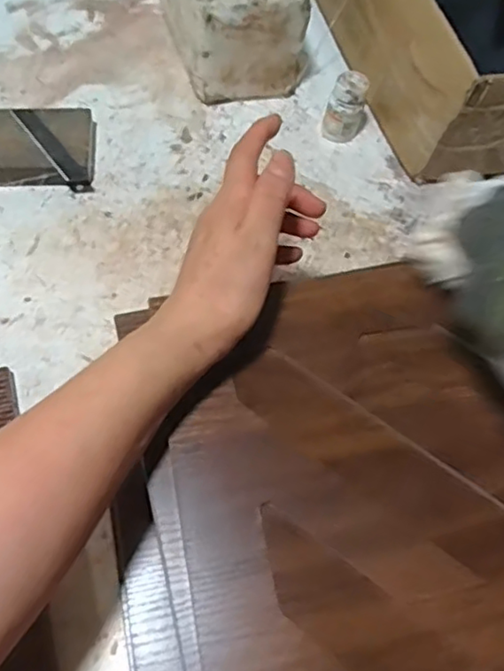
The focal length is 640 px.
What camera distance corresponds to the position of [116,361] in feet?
1.019

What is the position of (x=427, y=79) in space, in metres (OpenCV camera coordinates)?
(0.146, -0.215, 0.538)

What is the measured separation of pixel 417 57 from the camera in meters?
0.541

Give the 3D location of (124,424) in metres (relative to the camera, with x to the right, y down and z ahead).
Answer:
(-0.060, 0.042, 0.299)

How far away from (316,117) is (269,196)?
1.079 ft

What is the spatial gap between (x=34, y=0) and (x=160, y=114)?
20.1cm

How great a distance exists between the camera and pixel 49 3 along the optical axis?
653 millimetres

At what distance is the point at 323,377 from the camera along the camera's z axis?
384 millimetres

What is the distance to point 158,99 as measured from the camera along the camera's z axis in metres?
0.618

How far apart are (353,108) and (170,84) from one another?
187 millimetres

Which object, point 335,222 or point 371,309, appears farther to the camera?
point 335,222

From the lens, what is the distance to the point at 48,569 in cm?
26.9

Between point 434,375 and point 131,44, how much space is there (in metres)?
0.478

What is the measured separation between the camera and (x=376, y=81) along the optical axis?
0.606 meters

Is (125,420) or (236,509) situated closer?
(125,420)

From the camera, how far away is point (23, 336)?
1.609 feet

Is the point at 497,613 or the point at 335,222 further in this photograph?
the point at 335,222

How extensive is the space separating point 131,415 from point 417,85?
16.10 inches

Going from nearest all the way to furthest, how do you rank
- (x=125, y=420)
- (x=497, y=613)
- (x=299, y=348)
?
(x=125, y=420) → (x=497, y=613) → (x=299, y=348)

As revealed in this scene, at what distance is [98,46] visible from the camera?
0.641 meters

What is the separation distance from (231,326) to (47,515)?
129 millimetres

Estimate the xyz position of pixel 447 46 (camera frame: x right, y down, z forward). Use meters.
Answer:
(0.154, -0.229, 0.510)

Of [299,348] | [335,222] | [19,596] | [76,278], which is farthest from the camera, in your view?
[335,222]
